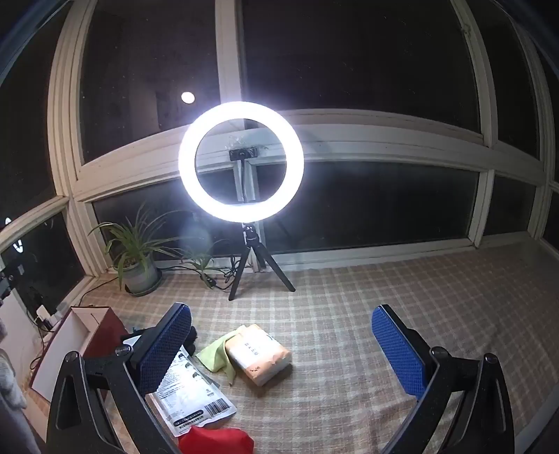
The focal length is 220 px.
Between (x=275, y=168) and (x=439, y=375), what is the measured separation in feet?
1.878

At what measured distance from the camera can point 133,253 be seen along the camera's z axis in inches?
22.14

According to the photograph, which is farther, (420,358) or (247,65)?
(247,65)

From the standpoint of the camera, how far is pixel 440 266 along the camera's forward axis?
573mm

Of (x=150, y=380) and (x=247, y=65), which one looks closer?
(x=150, y=380)

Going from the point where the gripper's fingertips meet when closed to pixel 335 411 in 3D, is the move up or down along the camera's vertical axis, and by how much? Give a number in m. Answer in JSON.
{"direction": "down", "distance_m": 0.247}

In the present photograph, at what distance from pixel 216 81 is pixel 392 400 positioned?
80.6cm

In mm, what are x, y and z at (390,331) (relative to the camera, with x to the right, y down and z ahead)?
(53, 43, 87)

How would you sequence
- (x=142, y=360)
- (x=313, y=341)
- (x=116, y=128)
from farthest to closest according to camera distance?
1. (x=116, y=128)
2. (x=313, y=341)
3. (x=142, y=360)

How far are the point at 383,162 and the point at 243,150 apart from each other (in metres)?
0.405

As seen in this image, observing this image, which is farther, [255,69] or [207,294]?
[207,294]

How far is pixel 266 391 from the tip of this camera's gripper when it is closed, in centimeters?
30.5

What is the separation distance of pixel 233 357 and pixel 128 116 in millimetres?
719

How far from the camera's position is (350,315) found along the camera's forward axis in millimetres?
470

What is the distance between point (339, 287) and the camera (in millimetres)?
568

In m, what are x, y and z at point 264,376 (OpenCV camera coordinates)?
(-0.028, 0.235, 0.325)

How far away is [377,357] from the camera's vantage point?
13.99 inches

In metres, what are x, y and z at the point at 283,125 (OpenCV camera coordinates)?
(0.005, -0.214, 0.354)

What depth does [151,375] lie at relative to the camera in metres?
0.064

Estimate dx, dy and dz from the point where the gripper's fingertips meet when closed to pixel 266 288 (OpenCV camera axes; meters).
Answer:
(-0.041, 0.092, 0.466)

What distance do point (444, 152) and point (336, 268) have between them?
0.514 m

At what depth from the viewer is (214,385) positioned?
322mm

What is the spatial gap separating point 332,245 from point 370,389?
47.1 cm

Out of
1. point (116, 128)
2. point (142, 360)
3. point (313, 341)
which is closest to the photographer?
point (142, 360)

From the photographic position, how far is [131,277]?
1.786ft

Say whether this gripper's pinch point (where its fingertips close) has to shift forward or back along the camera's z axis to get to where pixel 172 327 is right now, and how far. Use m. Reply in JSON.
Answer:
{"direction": "back", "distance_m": 0.042}

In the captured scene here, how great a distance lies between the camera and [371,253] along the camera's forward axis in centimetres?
67.5
